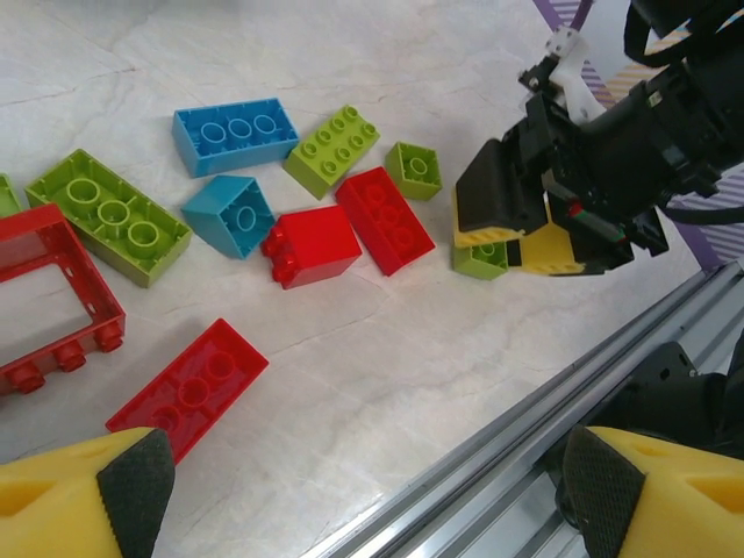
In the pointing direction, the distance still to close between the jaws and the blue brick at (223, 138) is 19.0 centimetres.
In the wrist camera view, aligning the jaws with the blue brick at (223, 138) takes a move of 7.8 centimetres left and 3.3 centimetres up.
